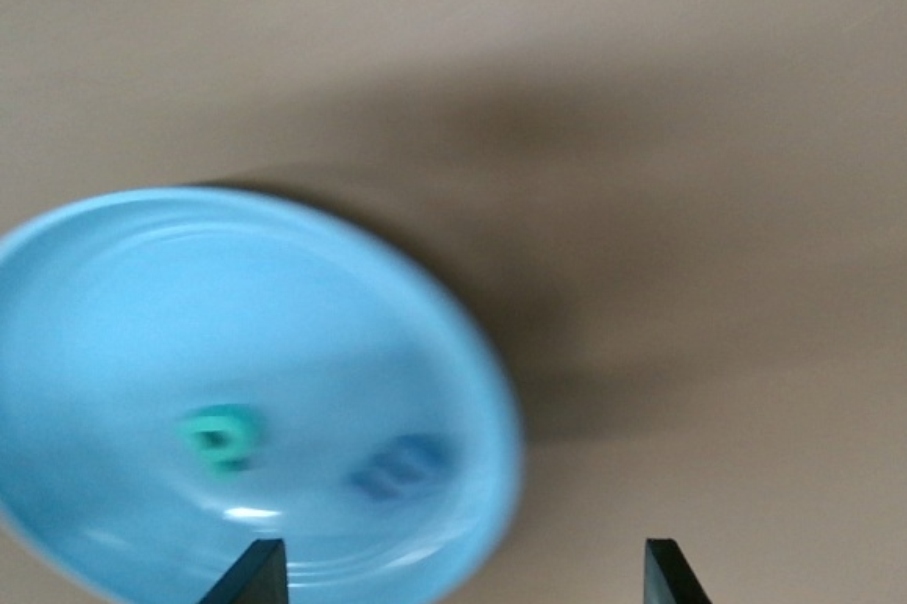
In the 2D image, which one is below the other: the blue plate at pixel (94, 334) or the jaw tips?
the jaw tips

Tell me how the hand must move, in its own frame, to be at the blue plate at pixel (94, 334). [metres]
left 0.138 / up 0.053 / forward 0.057

